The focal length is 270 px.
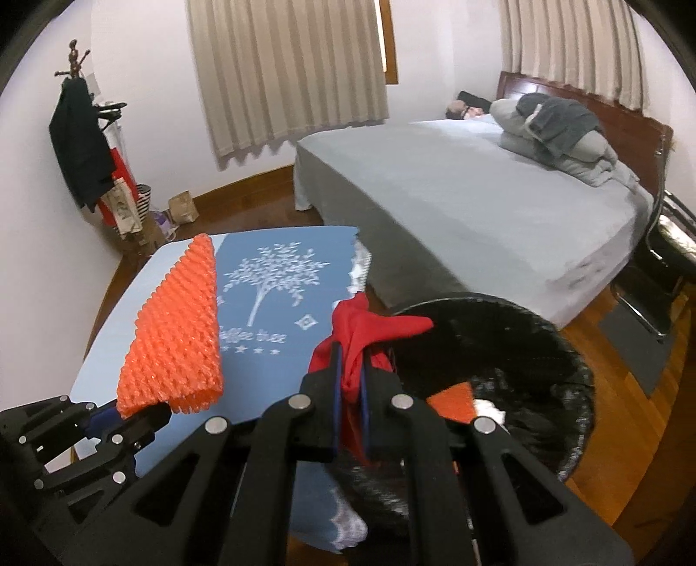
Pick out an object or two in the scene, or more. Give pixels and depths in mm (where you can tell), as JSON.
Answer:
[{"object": "grey bed", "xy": [479, 196], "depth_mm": 748}, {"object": "black trash bin", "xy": [561, 348], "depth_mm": 278}, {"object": "red rag", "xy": [366, 331], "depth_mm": 124}, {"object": "coat rack", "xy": [74, 64]}, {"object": "chair", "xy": [666, 261]}]

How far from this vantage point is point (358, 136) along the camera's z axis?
1422mm

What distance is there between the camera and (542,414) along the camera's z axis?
0.261 metres

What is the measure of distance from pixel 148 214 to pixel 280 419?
2.152 meters

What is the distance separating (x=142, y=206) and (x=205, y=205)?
743 mm

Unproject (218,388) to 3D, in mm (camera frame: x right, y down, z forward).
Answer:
(-68, 53, 119)

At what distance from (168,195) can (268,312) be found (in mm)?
2220

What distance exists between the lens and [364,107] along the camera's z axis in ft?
6.514

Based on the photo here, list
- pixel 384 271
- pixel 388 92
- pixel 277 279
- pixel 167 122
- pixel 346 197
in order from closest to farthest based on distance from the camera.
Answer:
pixel 277 279 → pixel 384 271 → pixel 346 197 → pixel 167 122 → pixel 388 92

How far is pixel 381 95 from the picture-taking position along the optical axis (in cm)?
193.3

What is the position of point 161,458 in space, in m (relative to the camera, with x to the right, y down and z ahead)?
(-0.263, 0.240, 0.241)

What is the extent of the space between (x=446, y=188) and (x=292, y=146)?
1.764 meters

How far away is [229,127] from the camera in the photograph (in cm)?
171.3

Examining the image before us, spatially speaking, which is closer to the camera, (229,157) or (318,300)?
(318,300)

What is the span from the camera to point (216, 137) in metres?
1.703

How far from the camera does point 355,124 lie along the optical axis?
2106 mm

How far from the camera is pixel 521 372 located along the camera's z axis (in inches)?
13.97

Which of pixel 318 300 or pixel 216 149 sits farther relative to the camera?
pixel 216 149
